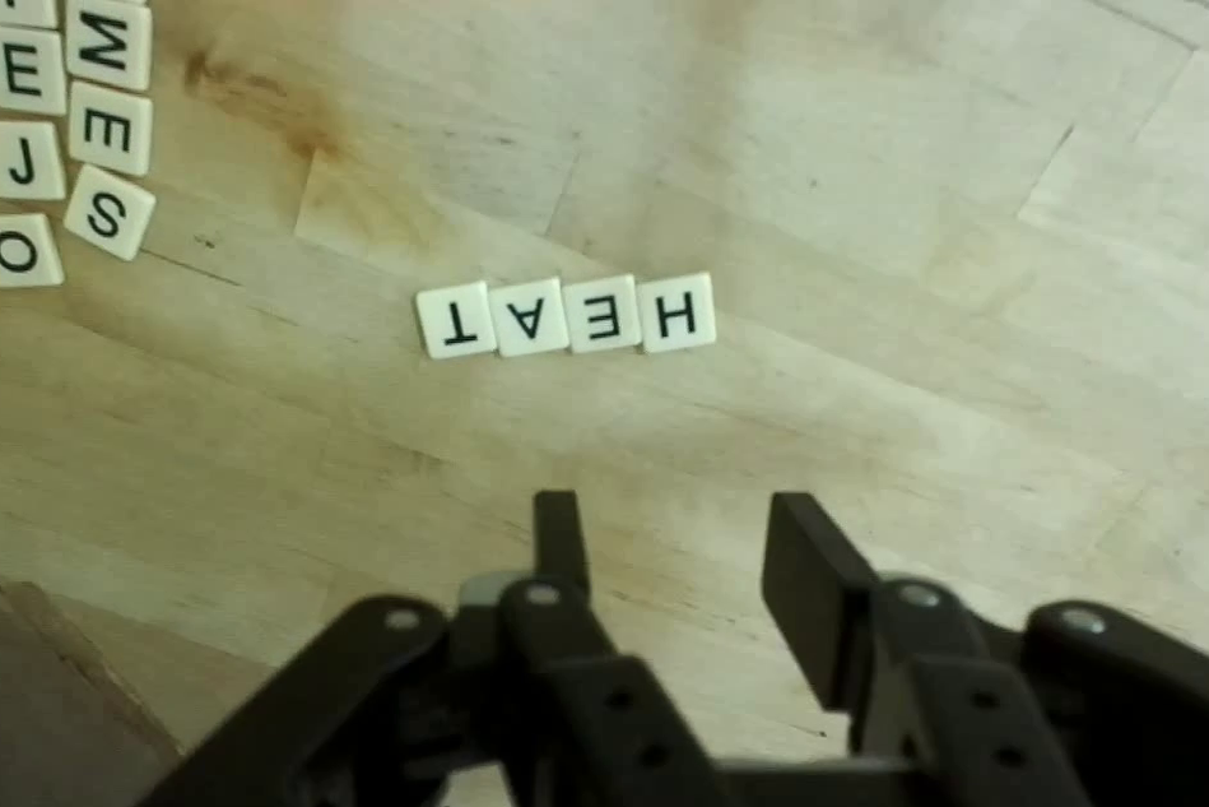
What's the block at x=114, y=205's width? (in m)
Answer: 0.019 meters.
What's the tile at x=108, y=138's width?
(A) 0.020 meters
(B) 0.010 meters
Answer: (A)
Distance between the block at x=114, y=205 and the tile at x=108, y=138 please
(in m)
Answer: 0.017 meters.
